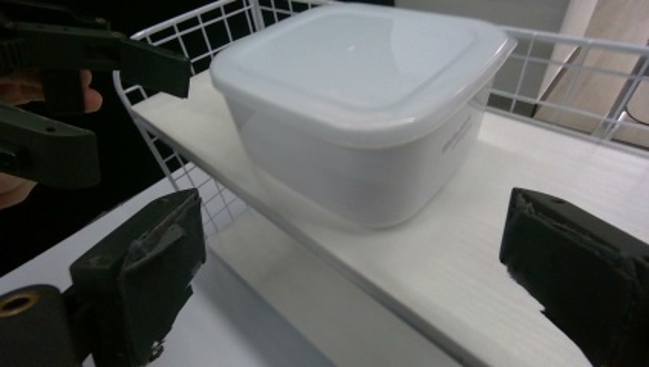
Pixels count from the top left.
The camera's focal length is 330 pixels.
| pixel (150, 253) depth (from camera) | 67 millimetres. |
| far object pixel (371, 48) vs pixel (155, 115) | Pixel (155, 115). |
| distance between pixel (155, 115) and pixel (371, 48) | 194 millimetres. |
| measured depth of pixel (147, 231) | 68 millimetres. |
